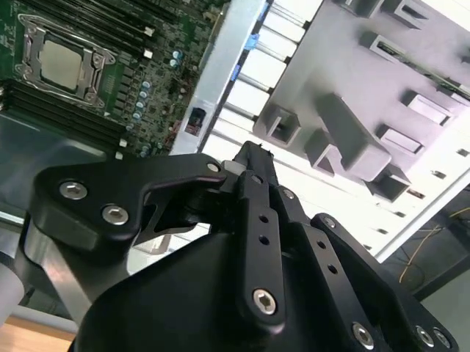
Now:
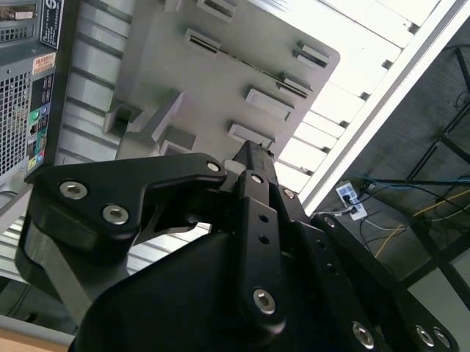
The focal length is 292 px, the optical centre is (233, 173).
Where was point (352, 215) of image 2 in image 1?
hidden
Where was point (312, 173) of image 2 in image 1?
[443, 176]
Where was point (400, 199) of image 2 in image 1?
hidden
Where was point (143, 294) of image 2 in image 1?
on the gripper
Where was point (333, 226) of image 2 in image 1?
on the gripper
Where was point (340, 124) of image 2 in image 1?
out of view
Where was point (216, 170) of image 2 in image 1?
on the gripper
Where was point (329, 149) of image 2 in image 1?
[466, 152]
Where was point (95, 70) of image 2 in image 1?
[254, 71]
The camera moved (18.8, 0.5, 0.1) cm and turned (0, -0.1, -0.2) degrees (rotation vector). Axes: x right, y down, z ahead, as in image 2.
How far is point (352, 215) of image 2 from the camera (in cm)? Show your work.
Same point in image 1: hidden, so can't triangulate
Estimated depth ≈ 145.5 cm
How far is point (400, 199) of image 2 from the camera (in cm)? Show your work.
Same point in image 1: hidden, so can't triangulate
Estimated depth ≈ 137.2 cm
